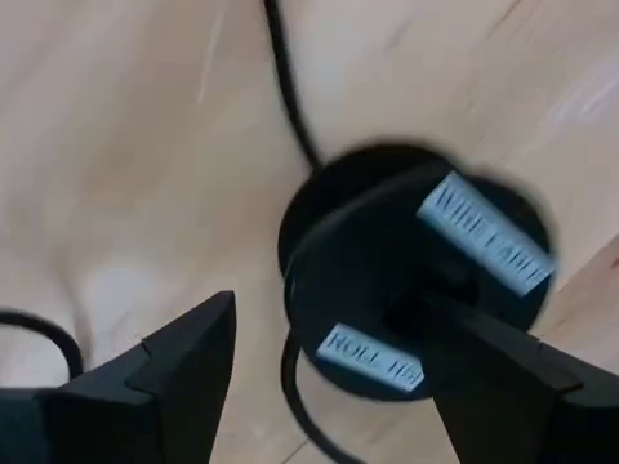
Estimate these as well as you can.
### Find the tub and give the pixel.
no tub visible

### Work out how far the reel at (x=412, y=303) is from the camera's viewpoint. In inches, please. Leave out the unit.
4.2

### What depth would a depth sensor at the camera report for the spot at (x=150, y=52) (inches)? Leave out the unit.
4.3

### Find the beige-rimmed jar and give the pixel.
not in view

